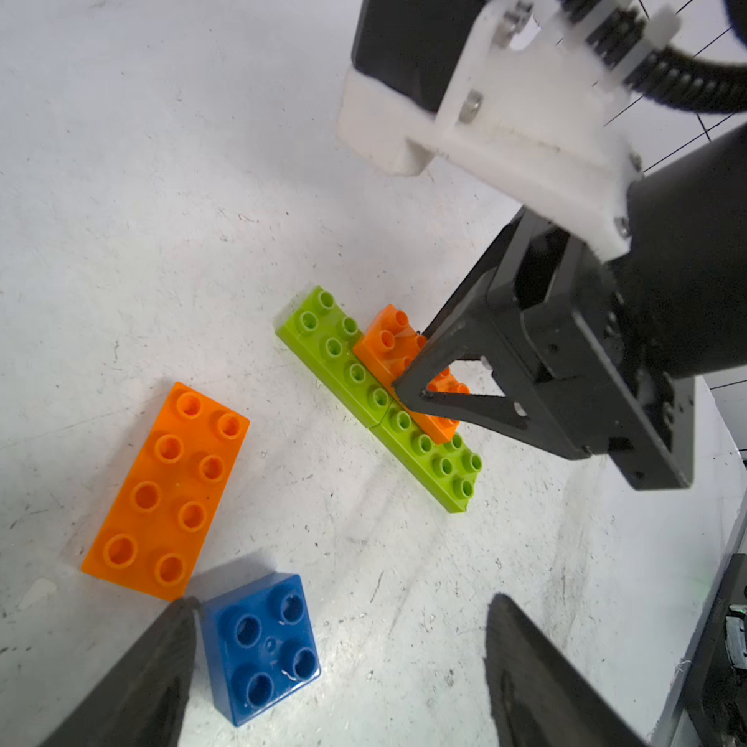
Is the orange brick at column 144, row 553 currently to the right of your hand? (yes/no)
No
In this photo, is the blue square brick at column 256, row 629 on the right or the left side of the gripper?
Left
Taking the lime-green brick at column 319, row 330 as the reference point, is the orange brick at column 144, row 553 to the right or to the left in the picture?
Left
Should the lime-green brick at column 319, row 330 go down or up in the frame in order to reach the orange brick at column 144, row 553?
Down
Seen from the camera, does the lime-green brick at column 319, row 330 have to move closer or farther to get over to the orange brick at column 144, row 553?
Closer
